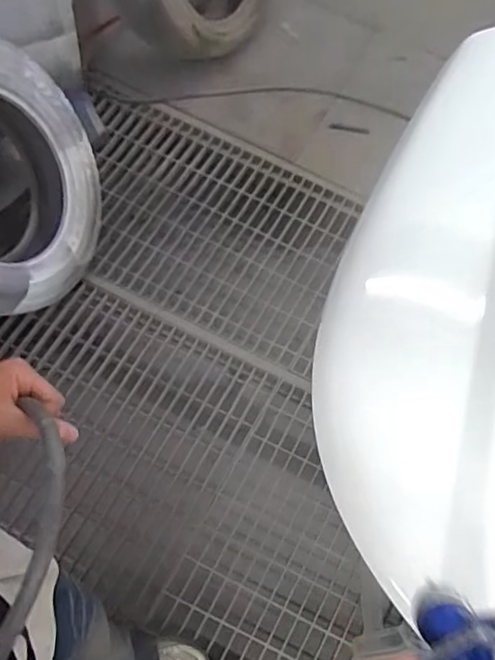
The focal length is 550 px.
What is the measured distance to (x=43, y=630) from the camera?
53.4 cm

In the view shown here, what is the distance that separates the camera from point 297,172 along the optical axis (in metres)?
2.02

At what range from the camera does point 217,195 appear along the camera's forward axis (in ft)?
6.52

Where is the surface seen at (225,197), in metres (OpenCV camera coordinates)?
(-0.069, -0.402, 1.983)

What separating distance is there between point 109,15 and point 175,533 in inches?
64.34

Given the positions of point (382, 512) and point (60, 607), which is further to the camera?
point (382, 512)

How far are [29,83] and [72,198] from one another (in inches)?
10.33

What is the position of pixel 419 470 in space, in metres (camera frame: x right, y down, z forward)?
(0.392, 0.323, 1.197)

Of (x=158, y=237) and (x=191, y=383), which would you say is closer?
(x=191, y=383)

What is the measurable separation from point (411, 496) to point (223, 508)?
1.942 ft

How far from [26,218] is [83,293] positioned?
0.28 m

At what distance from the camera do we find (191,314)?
5.590ft

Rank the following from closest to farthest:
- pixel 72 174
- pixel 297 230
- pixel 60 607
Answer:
1. pixel 60 607
2. pixel 72 174
3. pixel 297 230

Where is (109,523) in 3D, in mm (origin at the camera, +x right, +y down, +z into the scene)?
(-393, 554, 1493)

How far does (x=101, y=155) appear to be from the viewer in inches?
78.08

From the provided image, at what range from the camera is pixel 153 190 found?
198.9 centimetres

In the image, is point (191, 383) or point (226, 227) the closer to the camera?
point (191, 383)

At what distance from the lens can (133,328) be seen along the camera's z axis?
5.594 feet

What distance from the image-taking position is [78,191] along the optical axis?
1.64 meters

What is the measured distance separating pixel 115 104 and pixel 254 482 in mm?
1309

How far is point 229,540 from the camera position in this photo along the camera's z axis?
1497 mm

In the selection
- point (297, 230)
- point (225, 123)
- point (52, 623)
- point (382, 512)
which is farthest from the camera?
point (225, 123)

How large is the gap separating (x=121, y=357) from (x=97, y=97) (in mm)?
880
